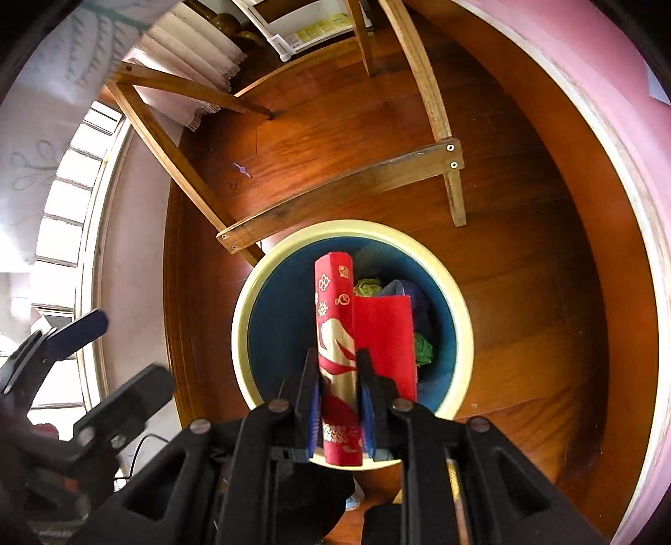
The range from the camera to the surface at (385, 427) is 0.073 m.
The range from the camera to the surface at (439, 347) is 0.324 m.
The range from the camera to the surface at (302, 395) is 0.085 m.
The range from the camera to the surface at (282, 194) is 0.564 m.
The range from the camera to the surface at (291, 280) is 0.296 m.
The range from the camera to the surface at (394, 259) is 0.275 m.
